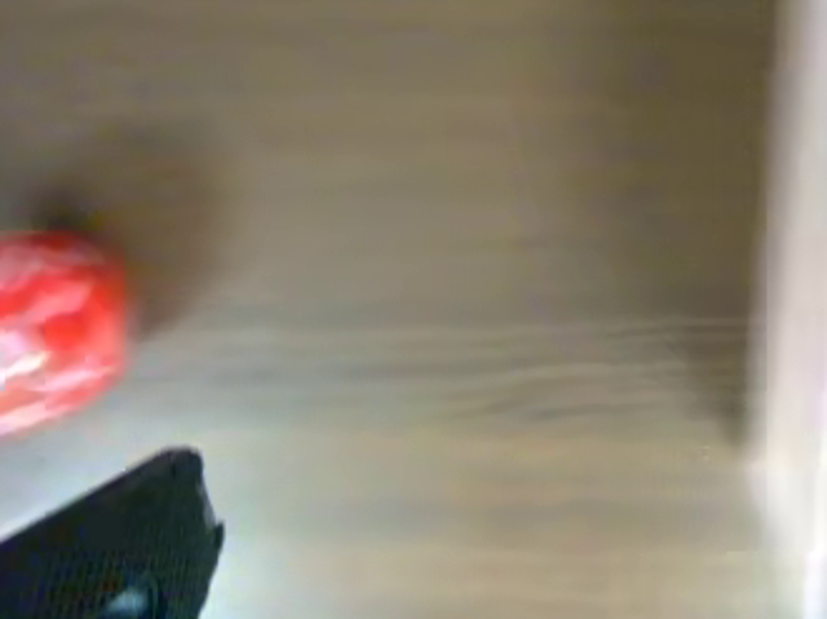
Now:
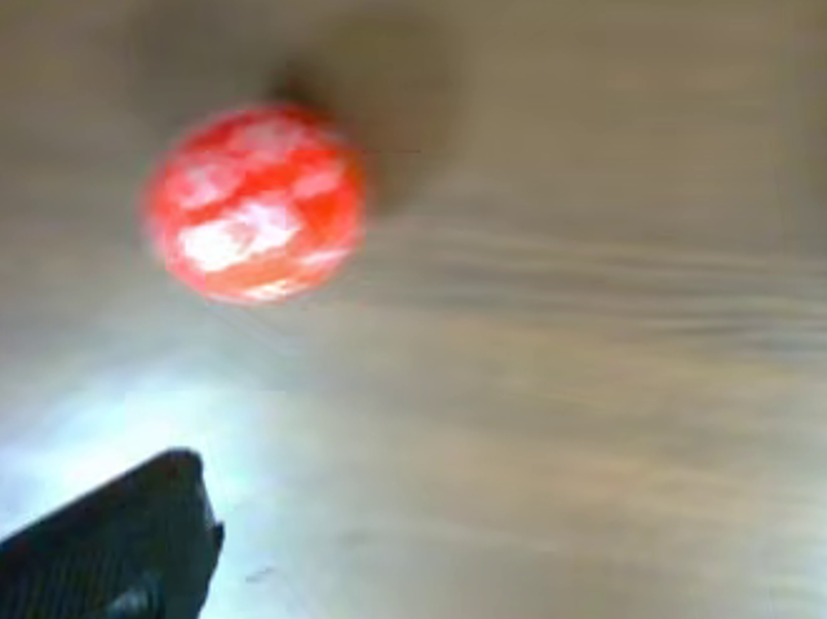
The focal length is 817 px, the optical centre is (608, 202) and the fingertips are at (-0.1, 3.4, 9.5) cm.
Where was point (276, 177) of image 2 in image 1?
[4, 304]
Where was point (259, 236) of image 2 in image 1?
out of view
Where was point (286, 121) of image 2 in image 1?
[28, 248]
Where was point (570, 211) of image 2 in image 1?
[343, 305]
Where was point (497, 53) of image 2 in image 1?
[253, 161]
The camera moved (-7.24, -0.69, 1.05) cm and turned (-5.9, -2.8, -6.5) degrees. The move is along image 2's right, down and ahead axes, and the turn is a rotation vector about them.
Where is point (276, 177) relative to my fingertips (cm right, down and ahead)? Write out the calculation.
Match in image 1: (4, 304)
Lens distortion: small
Without the rotation = (4, 304) rotated by (5.9, 2.8, 6.5) degrees = (63, 153)
Disparity in x = 63 − 276 = -213 px
Pixels from centre = 63 − 608 = -545 px
Depth = (focal length × move right − pixels from centre × move ahead) / disparity = (817 × (-7.24) − (-545) × 1.05) / (-213) = (-5915.08 − (-572.25)) / (-213) = -5342.83 / (-213) = 25.1 cm
Right of the camera = (x − centre x) × depth / focal length = (276 − 608) × 25.1 / 817 = -10.2 cm
Down from the camera = (y − centre y) × depth / focal length = (177 − 202) × 25.1 / 817 = -0.8 cm
From the fingertips = (right, down, depth) − fingertips = (-10.2, -0.8, 25.1) − (-0.1, 3.4, 9.5) = (-10.1, -4.2, 15.6) cm
Between the fingers? no
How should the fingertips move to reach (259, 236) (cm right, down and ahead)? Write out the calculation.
Match in image 1: out of view, so can't triangulate
Estimated depth ≈ 24.8 cm
Right of the camera = (x − centre x) × depth / focal length = (259 − 608) × 24.8 / 817 = -10.6 cm
Down from the camera = (y − centre y) × depth / focal length = (236 − 202) × 24.8 / 817 = 1.0 cm
From the fingertips = (right, down, depth) − fingertips = (-10.6, 1.0, 24.8) − (-0.1, 3.4, 9.5) = (-10.5, -2.4, 15.3) cm
Between the fingers? no
